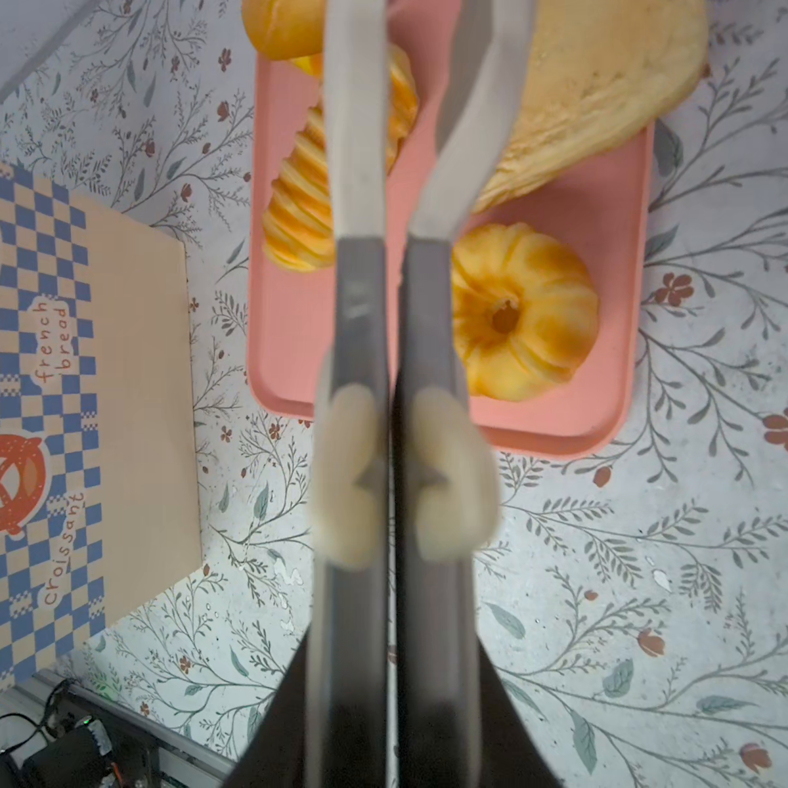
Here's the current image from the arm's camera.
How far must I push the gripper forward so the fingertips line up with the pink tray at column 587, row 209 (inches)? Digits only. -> 7.1
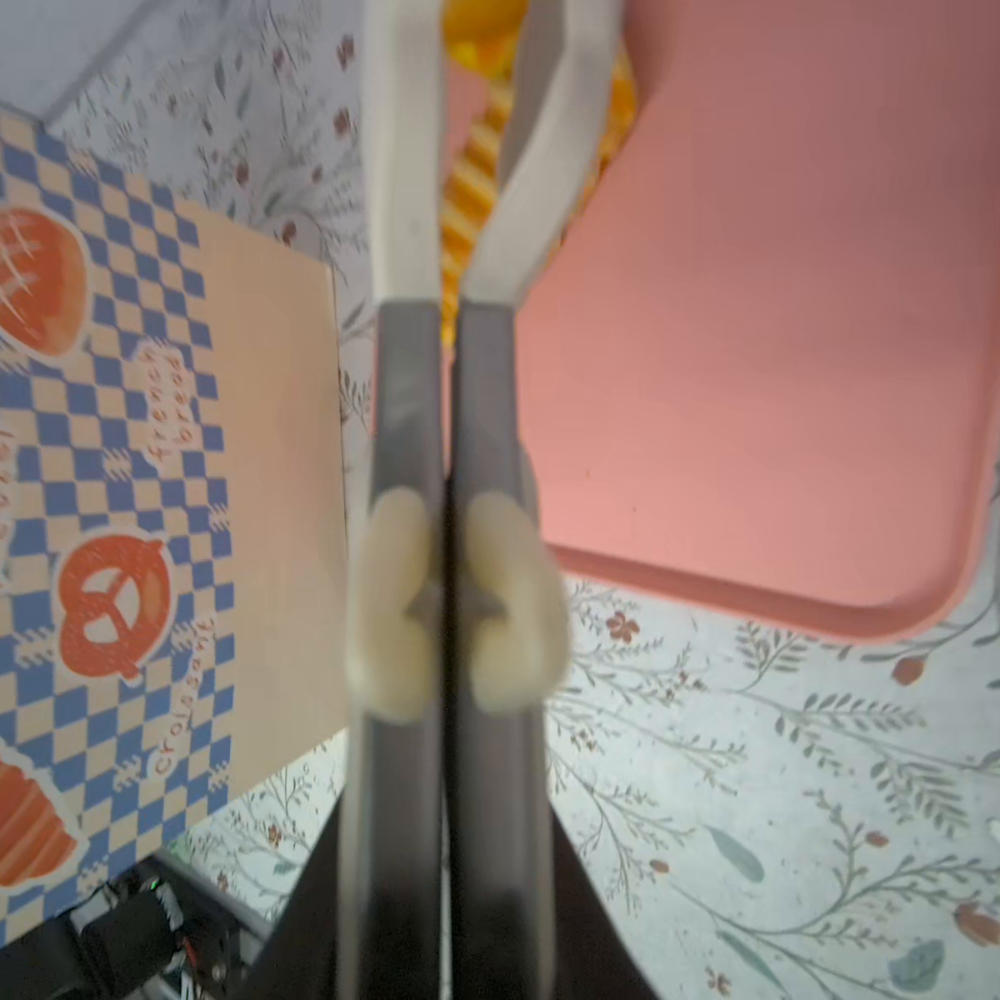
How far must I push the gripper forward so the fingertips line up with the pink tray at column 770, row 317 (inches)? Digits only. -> 6.1
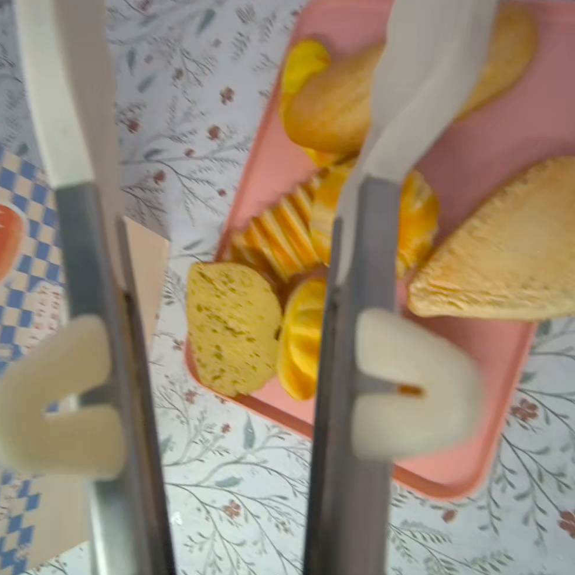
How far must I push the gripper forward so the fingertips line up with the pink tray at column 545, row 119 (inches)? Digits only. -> 10.9
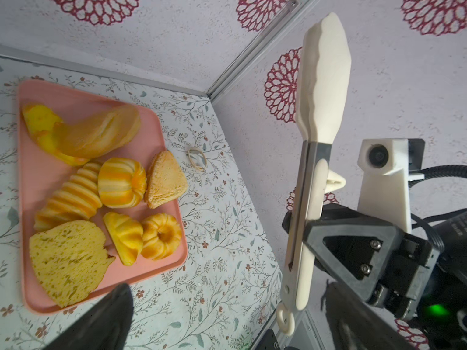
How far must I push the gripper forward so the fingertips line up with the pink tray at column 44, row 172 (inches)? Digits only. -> 9.9
